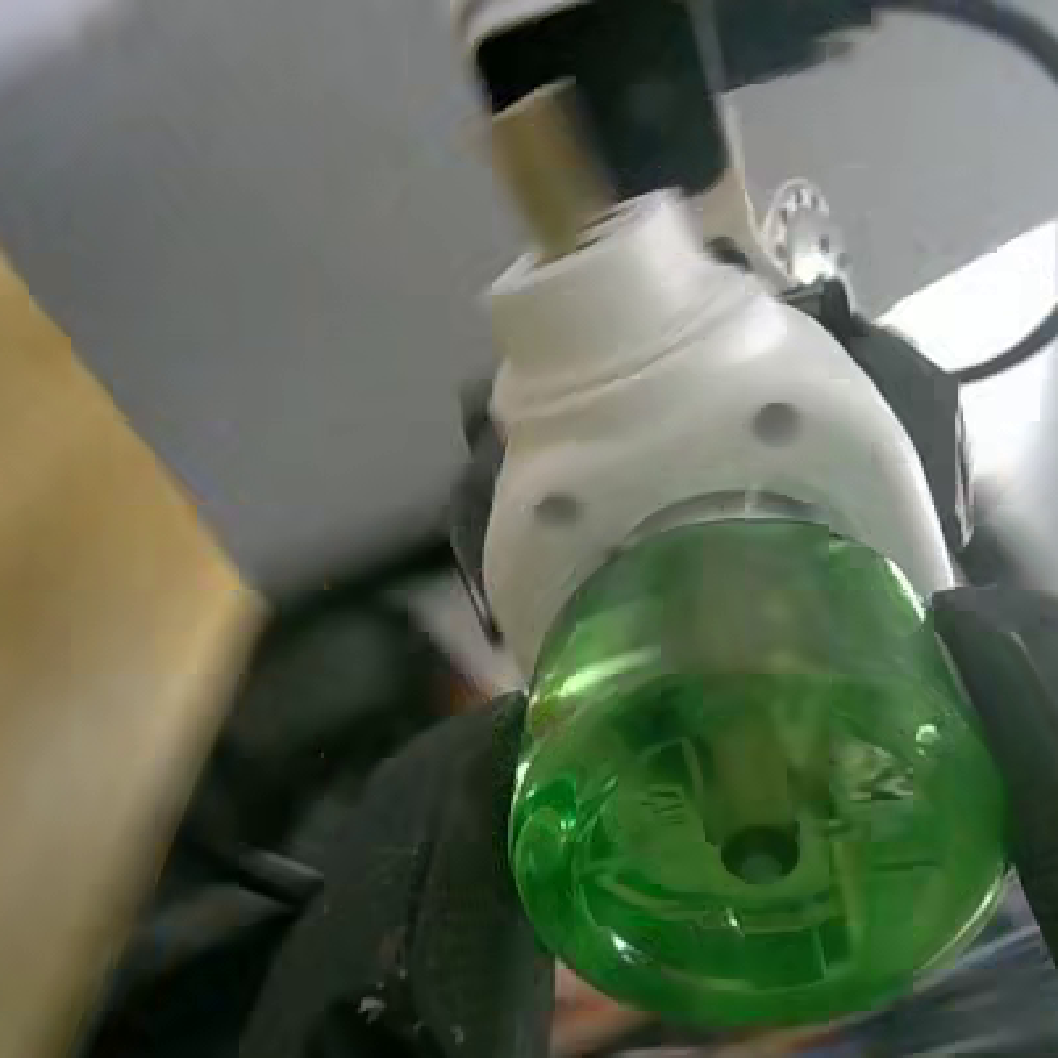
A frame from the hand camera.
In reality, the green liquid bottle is 3.8 cm wide.
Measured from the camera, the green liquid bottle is 8.3 cm away.
